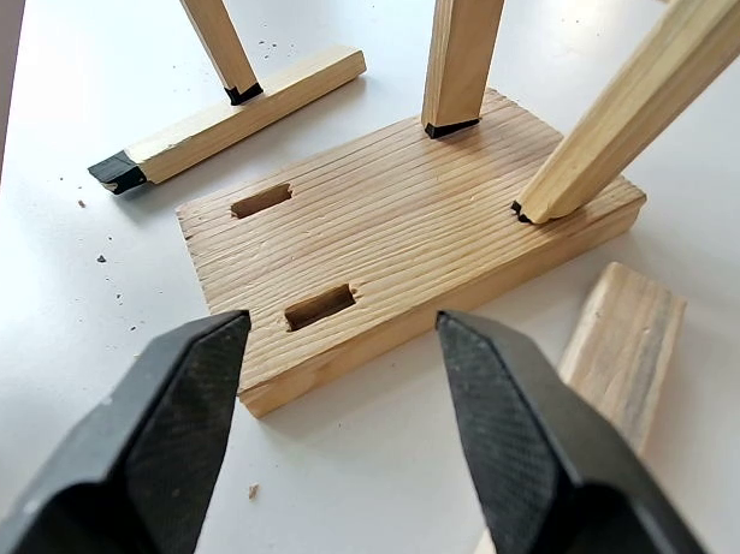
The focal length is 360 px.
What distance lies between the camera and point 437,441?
159 millimetres

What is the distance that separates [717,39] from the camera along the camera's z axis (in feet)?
0.381

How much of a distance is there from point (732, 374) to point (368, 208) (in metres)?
0.191

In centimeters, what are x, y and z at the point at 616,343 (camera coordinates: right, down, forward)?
(10.7, 2.9, 16.2)

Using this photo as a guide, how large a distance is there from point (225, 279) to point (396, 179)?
115mm

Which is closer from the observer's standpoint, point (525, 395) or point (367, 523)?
point (525, 395)

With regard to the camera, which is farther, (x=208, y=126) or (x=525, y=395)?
(x=208, y=126)

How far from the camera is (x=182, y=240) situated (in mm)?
239

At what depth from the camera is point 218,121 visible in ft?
0.918

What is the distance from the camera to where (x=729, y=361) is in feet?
0.567

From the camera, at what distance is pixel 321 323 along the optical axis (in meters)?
0.170

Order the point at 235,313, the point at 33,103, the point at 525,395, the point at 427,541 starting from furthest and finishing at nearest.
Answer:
the point at 33,103
the point at 427,541
the point at 235,313
the point at 525,395

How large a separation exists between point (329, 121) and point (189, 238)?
16.0cm

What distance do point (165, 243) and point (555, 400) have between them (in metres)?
0.247

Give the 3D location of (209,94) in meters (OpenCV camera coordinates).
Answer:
(-0.148, -0.168, 0.342)

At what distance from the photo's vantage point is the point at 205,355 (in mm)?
74

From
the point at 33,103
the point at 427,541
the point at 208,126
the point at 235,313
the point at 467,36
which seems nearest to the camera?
the point at 235,313

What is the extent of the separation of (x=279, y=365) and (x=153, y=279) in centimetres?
12.0

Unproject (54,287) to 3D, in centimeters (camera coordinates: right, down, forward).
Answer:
(-19.8, 0.7, 22.2)

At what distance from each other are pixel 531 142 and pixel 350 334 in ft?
0.556

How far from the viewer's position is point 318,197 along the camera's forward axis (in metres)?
0.220

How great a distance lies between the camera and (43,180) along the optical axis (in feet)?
0.935

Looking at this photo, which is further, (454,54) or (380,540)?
(454,54)
